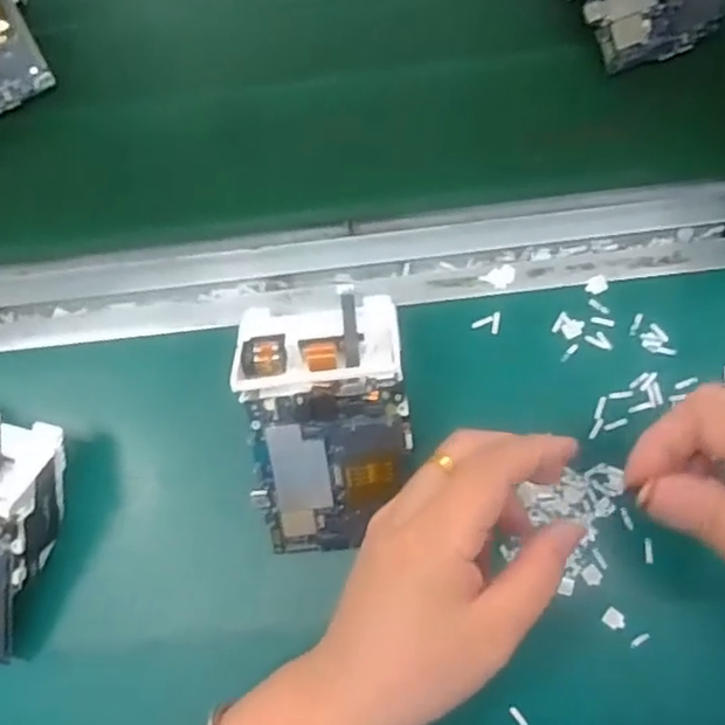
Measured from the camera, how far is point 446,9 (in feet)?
1.444

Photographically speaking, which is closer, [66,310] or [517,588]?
[517,588]

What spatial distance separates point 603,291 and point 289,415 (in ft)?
0.562

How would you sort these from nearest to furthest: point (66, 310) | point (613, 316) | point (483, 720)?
1. point (483, 720)
2. point (613, 316)
3. point (66, 310)

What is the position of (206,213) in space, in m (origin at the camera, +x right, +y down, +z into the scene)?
(-0.097, -0.093, 0.488)

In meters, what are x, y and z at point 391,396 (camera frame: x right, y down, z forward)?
(0.013, 0.016, 0.336)

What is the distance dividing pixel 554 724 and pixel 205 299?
277mm

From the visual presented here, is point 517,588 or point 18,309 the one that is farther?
point 18,309

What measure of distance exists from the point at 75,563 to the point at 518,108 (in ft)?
1.133

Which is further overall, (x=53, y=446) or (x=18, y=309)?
(x=18, y=309)

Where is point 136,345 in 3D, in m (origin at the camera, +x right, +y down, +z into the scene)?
(-0.118, -0.008, 0.402)

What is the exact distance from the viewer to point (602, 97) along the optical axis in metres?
0.409

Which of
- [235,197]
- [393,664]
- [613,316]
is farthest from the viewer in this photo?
[235,197]

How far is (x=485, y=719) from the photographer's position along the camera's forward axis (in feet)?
1.133

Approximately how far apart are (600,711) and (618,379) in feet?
0.526

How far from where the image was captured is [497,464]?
27.5 cm

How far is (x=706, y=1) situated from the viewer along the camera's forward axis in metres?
0.386

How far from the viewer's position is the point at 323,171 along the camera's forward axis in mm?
481

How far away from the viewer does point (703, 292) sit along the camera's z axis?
378 millimetres

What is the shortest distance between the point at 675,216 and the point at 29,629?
1.280 ft

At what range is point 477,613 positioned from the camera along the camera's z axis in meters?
0.262

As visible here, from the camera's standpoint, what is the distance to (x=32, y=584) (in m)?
0.379

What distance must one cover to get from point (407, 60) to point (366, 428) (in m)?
0.236
